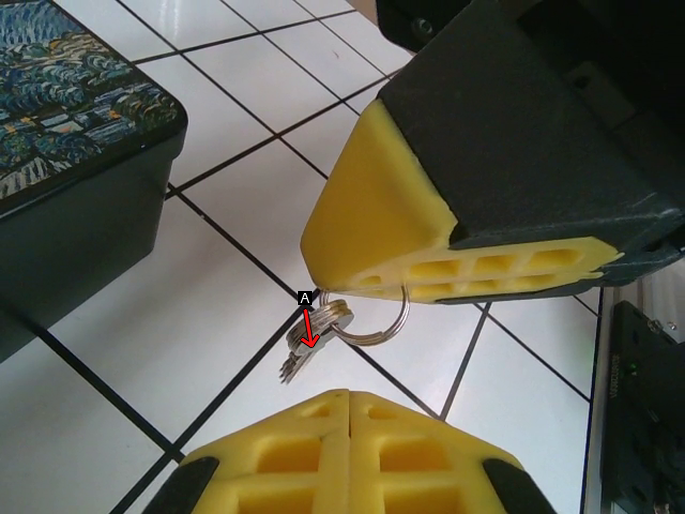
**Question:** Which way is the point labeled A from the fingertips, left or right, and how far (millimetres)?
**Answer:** 8 millimeters left.

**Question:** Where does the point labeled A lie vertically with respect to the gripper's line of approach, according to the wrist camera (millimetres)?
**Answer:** 12 millimeters up.

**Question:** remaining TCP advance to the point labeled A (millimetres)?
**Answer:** Around 9 millimeters.

